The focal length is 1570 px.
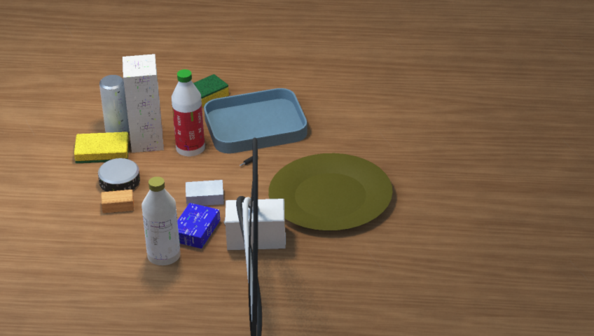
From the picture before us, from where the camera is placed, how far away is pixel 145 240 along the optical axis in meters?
3.103

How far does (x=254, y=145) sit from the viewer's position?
2806mm

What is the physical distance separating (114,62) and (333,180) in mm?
677

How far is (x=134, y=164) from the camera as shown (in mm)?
3242

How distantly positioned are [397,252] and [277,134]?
0.430m

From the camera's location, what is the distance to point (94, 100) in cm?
349.1

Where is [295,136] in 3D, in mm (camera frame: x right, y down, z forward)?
(-4, -66, 3338)

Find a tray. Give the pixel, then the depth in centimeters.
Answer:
[255,120], 341.1 centimeters

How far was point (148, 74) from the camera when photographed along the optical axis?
10.557ft

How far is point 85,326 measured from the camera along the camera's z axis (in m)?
2.911

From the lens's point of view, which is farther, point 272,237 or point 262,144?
point 262,144

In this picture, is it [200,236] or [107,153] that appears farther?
[107,153]

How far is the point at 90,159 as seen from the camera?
3.303 meters

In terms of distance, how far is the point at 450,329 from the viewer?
113.37 inches

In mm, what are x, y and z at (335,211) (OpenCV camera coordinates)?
(77, 87, 3154)

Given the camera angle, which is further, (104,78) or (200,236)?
(104,78)

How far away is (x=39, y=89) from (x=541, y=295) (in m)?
1.265

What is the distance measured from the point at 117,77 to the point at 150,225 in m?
0.464
